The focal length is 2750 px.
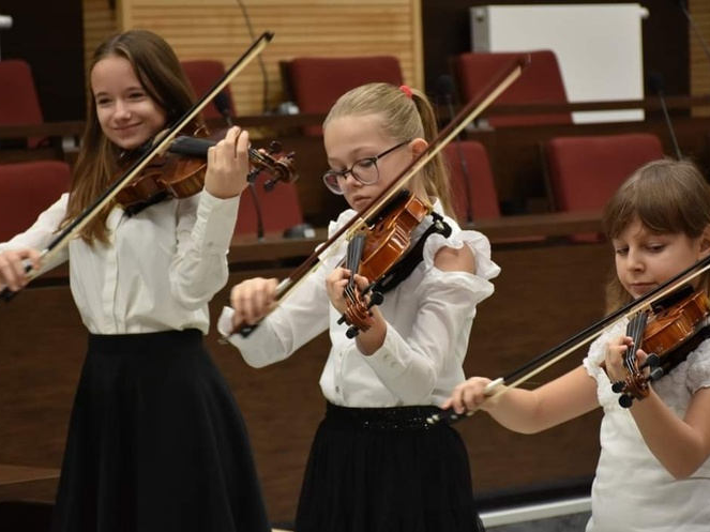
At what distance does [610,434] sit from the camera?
3646mm

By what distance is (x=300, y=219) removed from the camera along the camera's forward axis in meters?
7.99

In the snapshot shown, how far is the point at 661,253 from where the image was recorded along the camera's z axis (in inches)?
138

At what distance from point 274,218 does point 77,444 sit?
11.9 feet

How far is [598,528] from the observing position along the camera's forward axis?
3.60m

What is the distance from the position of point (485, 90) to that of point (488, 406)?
1.24 ft

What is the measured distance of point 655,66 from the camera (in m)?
13.4

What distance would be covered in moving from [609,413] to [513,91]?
6727 millimetres

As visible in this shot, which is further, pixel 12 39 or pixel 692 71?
pixel 692 71

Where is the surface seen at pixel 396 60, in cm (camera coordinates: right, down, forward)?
(16, -77, 1032)

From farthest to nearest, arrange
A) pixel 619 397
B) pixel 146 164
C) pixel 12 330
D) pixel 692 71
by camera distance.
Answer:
pixel 692 71
pixel 12 330
pixel 146 164
pixel 619 397

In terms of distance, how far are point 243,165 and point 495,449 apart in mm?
3144

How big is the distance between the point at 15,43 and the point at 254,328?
711cm

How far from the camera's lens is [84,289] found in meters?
4.35

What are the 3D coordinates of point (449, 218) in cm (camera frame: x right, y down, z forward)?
(13, -6, 379)

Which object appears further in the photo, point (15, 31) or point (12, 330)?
point (15, 31)

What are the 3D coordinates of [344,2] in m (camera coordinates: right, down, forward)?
(-0.04, -1.08, 11.23)

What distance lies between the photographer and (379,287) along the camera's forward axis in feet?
12.0

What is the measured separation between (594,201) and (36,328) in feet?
10.3

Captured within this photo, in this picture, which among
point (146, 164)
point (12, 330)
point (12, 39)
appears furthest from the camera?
point (12, 39)

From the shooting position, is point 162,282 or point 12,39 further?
point 12,39

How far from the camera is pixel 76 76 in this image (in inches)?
419

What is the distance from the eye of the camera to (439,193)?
3.91 meters
